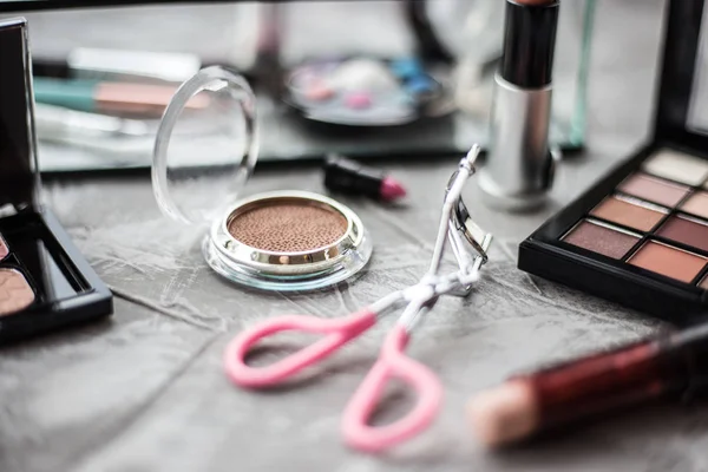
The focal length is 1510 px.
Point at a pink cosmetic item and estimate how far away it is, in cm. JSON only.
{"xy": [392, 342], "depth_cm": 42.9}
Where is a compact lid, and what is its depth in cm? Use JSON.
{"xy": [209, 138], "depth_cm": 52.8}
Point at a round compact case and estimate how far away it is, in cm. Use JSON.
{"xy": [254, 220], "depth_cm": 49.3}
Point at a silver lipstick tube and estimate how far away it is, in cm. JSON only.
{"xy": [518, 148], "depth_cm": 50.7}
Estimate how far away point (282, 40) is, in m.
0.590
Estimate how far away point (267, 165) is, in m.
0.543
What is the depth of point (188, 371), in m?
0.437
